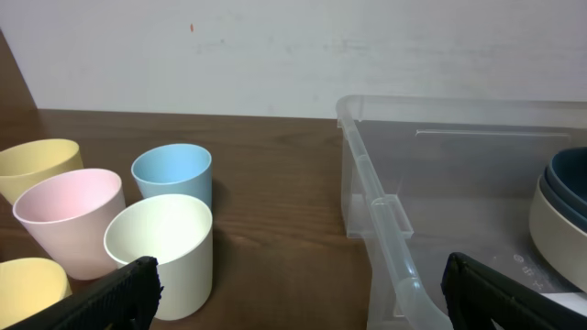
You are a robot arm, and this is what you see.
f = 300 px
Question: distance gripper fingertips→the pale bowl at pixel (553, 234)? Report lengths in centimetres. Answer in JSON.
Answer: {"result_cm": 30.1}

